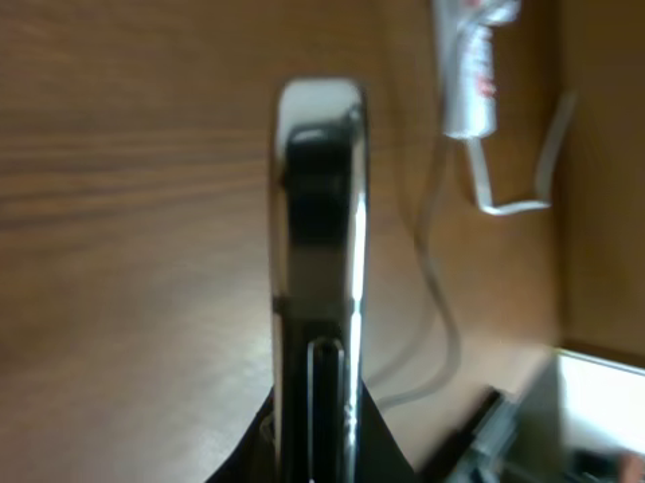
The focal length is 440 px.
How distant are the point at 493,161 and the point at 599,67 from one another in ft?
1.009

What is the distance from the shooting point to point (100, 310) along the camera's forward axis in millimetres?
211

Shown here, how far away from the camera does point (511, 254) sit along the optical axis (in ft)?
1.916

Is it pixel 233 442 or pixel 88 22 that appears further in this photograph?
pixel 233 442

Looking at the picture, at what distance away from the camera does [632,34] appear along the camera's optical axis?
2.057 feet

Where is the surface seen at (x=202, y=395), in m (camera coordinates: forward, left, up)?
(0.251, 0.069, -0.089)

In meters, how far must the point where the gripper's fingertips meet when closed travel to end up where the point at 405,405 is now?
0.342

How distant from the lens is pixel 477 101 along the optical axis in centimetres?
44.1

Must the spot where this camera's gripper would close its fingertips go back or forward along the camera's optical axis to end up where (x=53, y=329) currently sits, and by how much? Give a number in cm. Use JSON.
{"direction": "forward", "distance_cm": 10.1}

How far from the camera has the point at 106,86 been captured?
212 millimetres

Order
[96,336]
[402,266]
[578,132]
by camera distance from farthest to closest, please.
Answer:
[578,132], [402,266], [96,336]

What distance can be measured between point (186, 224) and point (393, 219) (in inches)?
7.70

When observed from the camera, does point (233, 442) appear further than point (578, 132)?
No

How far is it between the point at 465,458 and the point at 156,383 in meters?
0.375

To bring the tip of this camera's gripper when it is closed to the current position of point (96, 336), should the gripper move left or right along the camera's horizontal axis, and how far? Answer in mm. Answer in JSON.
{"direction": "left", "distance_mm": 109}

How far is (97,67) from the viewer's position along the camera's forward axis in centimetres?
20.8

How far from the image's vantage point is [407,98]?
15.53 inches

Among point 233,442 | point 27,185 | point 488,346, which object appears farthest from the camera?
point 488,346

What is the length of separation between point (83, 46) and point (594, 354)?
0.865 metres

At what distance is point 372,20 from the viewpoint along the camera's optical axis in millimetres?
357

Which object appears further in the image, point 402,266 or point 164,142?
point 402,266

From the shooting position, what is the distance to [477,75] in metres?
0.435

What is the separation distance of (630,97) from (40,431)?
801mm

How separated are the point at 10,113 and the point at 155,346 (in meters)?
0.127

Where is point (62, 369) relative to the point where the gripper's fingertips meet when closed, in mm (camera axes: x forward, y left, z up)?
(104, 119, -25)

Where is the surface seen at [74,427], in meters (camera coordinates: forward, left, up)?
(0.203, 0.115, -0.087)

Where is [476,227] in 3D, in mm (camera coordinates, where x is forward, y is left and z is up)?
(502, -178, 16)
